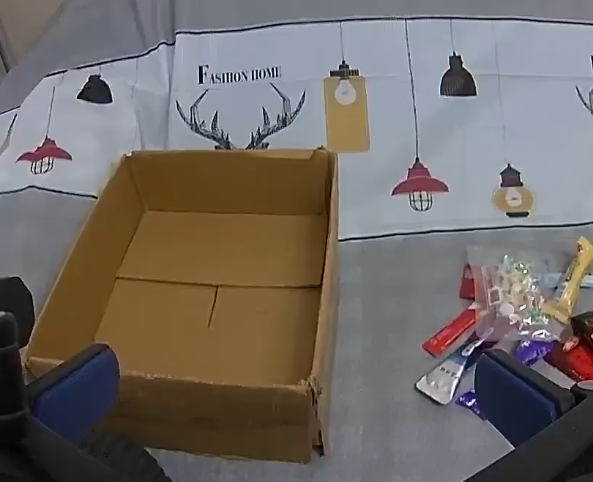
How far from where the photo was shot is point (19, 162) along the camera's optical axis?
0.658 m

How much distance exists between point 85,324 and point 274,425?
0.258 metres

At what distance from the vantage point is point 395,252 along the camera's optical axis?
71.9 cm

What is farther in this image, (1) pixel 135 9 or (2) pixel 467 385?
(1) pixel 135 9

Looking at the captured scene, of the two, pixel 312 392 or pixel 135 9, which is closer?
pixel 312 392

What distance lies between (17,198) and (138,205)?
17.9 cm

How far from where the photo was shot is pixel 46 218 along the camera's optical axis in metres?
0.601

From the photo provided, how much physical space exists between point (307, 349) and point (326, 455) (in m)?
0.118

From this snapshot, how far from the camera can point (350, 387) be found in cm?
58.1

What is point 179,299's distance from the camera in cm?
65.1

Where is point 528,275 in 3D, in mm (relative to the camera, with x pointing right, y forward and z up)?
(292, 645, -45)

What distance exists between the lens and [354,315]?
0.652 metres

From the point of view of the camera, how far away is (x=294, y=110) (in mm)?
773

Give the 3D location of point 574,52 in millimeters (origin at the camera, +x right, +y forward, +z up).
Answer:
(435, 741, 292)

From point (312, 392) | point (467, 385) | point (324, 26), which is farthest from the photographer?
point (324, 26)

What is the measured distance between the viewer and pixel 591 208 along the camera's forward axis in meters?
0.714

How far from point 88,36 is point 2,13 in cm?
45.5

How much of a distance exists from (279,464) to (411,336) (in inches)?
8.36

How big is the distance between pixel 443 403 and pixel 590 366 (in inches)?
6.99

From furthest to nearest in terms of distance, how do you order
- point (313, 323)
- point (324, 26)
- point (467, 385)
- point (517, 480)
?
point (324, 26), point (313, 323), point (467, 385), point (517, 480)

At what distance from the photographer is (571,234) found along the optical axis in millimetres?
695

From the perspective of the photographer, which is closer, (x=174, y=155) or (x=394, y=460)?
(x=394, y=460)

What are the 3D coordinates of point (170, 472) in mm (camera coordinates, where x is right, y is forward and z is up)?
(-130, 520, -240)
